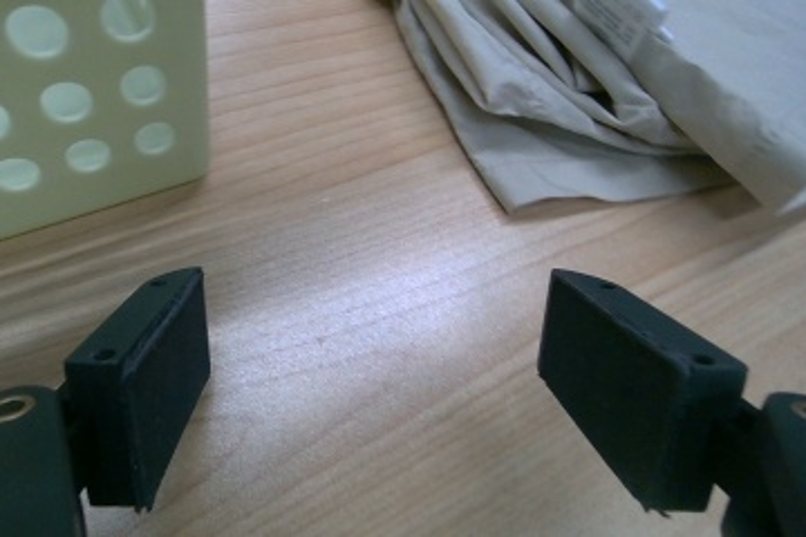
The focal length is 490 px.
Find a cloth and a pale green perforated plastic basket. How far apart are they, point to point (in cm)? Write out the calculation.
Cloth: at (565, 133), depth ~ 16.1 cm
Pale green perforated plastic basket: at (34, 99), depth ~ 9.2 cm
Difference in the image plane ~ 13.5 cm
Depth difference = 16.1 - 9.2 = 6.9 cm
Straight-line distance = sqrt(difference in the image plane**2 + depth difference**2) = sqrt(13.5**2 + 6.9**2) = 15.2 cm
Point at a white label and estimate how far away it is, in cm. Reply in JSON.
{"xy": [621, 21], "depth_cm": 14.3}
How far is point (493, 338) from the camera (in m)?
0.124
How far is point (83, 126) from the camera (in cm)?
10.2
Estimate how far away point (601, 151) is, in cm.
16.0
